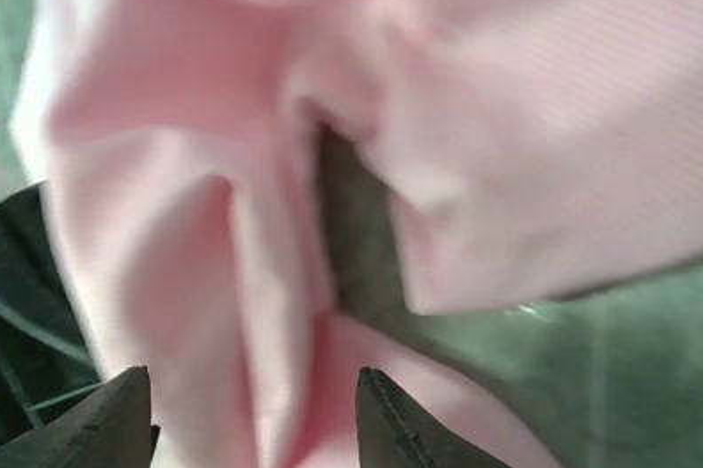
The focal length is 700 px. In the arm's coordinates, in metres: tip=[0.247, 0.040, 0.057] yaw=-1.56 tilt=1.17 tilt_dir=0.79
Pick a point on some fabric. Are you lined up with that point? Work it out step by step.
Fabric: pixel (576, 70)
Spot straight below the gripper: (428, 355)
Error right in the image ≈ 0.037 m
Error up in the image ≈ 0.064 m
Image right, in the arm's axes = (cos(yaw), sin(yaw)) = (cos(-1.56), sin(-1.56)) = (0.011, -1.000)
Image up, in the arm's axes = (-sin(yaw), cos(yaw)) = (1.000, 0.011)
Move = error right × image right + error up × image up = 0.037 × (0.011, -1.000) + 0.064 × (1.000, 0.011) = (0.064, -0.036) m
Target = tip + move = (0.247, 0.040) + (0.064, -0.036) = (0.311, 0.004) m
Length of the move = √(0.064² + (-0.036)²) = 0.073 m
Lined up (within 0.02 m)? 0.073 ≥ 0.02, so no
